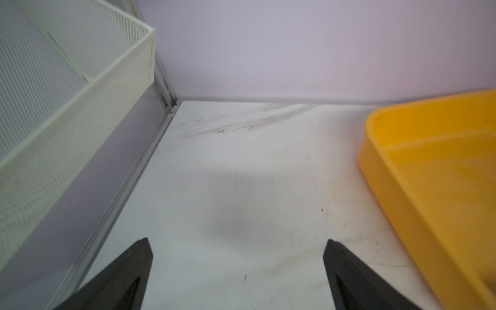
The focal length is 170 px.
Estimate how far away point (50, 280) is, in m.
0.211
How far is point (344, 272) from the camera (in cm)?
7.9
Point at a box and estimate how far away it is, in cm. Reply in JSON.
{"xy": [429, 187], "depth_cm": 23.8}
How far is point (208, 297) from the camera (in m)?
0.195
